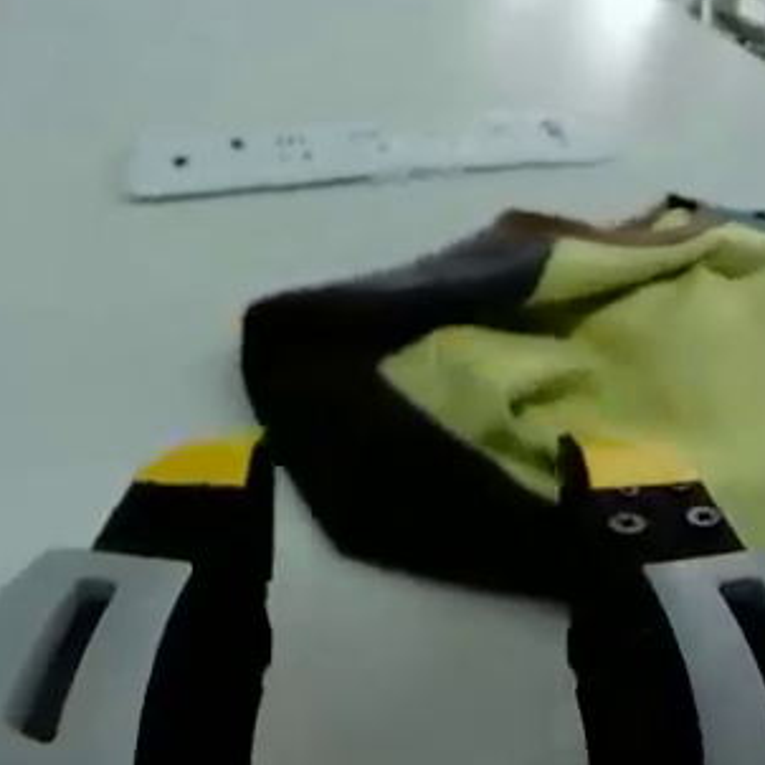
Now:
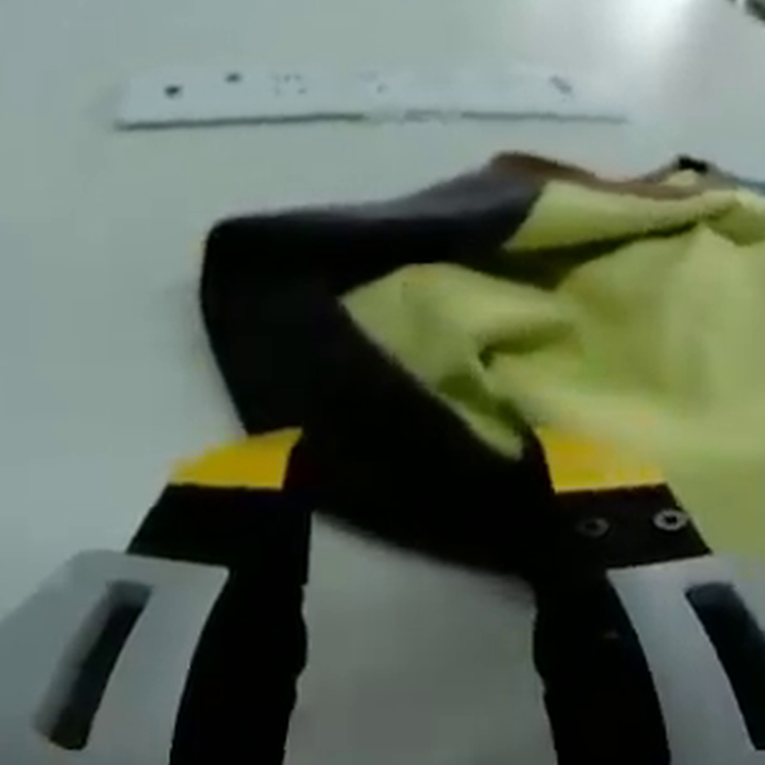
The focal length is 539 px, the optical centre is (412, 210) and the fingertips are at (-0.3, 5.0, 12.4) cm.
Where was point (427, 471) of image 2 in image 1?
[463, 514]
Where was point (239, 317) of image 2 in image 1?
[284, 392]
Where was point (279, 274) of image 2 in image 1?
[321, 349]
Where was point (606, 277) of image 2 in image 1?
[618, 323]
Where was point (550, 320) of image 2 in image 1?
[571, 369]
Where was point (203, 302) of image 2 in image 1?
[246, 379]
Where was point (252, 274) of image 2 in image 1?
[294, 351]
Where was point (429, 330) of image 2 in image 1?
[466, 390]
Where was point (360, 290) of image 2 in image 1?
[396, 357]
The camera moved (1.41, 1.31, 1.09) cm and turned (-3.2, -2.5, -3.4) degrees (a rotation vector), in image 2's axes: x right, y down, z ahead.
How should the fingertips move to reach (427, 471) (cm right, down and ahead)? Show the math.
In image 1: (463, 514)
Lens distortion: too large to triangulate
Depth by eye ≈ 12.0 cm
Right of the camera ≈ 0.4 cm
Down from the camera ≈ 6.3 cm
Offset = (right, down, depth) − fingertips = (0.4, 6.3, 12.0) − (-0.3, 5.0, 12.4) = (0.7, 1.3, -0.4) cm
Between the fingers? maybe
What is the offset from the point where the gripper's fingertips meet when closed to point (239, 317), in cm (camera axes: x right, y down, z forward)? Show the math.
In image 1: (284, 392)
Lens distortion: small
Corrected for the turn = (284, 392) rotated by (3.2, 2.5, 3.4) degrees = (301, 351)
Shift in x = 301 − 239 = 62 px
Pixels from centre = 301 − 412 = -111 px
Depth = (focal length × move right − pixels from centre × move ahead) / shift = (539 × 1.41 − (-111) × 1.09) / 62 = (759.99 − (-120.99)) / 62 = 880.98 / 62 = 14.2 cm
Right of the camera ≈ -4.8 cm
Down from the camera ≈ 3.0 cm
Offset = (right, down, depth) − fingertips = (-4.8, 3.0, 14.2) − (-0.3, 5.0, 12.4) = (-4.5, -2.0, 1.8) cm
Between the fingers? no
